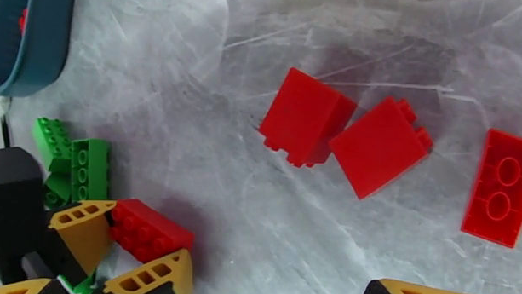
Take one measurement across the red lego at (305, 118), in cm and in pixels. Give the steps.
True span ≈ 3.8 cm
Endpoints: (287, 151), (325, 84)
Apparent span = √((325 - 287)² + (151 - 84)²) = 77 px
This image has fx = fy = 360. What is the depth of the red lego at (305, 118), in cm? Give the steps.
Distance = focal length · true span / apparent span = 360 · 3.8 / 77 = 17.8 cm
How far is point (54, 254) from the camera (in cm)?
21.6
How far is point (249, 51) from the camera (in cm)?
23.4
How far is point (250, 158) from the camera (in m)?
0.226
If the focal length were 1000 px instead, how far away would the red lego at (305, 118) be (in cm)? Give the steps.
Distance = focal length · true span / apparent span = 1000 · 3.8 / 77 = 49.4 cm
